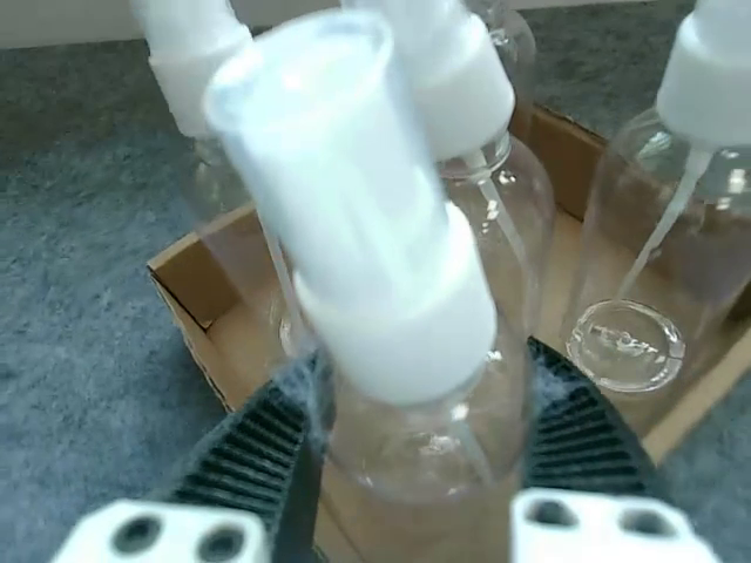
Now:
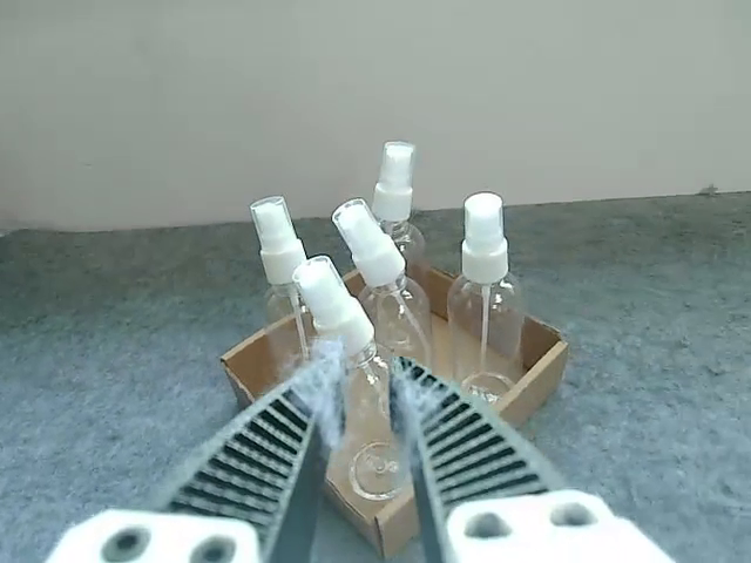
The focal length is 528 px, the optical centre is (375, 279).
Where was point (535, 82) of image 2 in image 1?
out of view
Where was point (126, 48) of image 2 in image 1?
out of view
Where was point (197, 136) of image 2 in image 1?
out of view
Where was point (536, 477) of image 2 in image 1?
on the gripper
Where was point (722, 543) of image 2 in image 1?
out of view
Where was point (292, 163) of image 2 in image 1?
out of view
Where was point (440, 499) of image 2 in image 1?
on the gripper
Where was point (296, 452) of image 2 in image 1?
on the gripper
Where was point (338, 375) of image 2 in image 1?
moved
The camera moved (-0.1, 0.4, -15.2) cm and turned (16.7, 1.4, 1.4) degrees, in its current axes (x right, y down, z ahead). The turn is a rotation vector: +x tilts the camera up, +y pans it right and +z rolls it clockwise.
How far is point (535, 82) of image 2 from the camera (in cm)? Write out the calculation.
Same point in image 1: out of view, so can't triangulate
Depth by eye ≈ 43.7 cm
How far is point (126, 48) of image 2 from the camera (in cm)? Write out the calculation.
Same point in image 1: out of view, so can't triangulate
Depth by eye ≈ 46.4 cm
